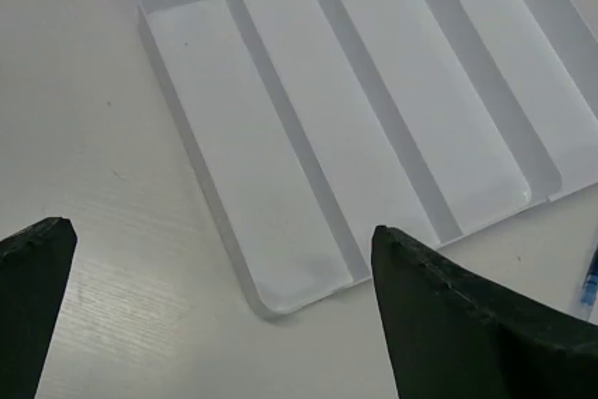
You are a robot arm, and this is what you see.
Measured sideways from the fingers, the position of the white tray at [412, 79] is 0.151 m right.
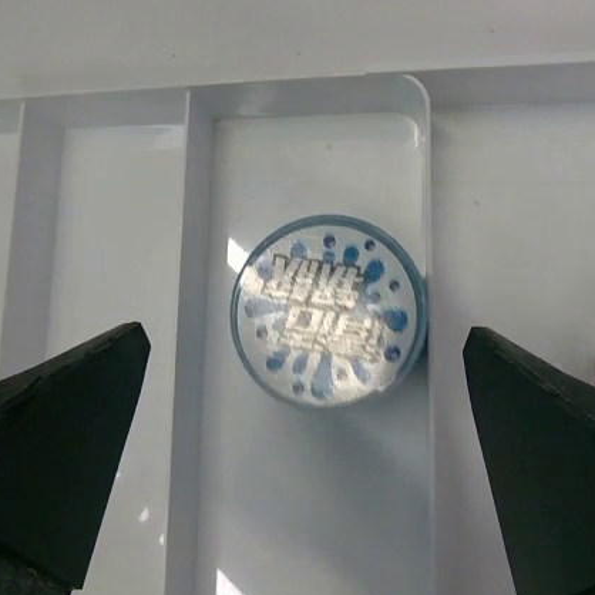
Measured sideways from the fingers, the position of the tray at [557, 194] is 0.108 m right.
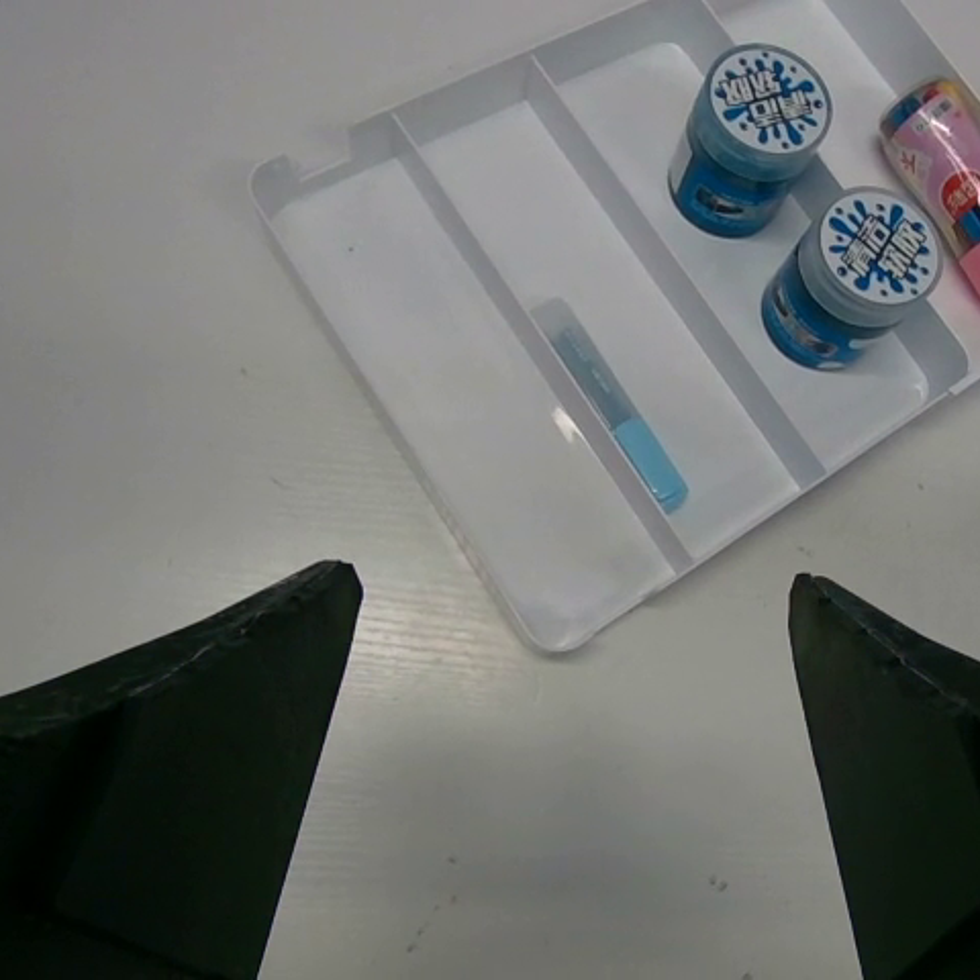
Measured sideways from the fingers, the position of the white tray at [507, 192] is 0.046 m left.
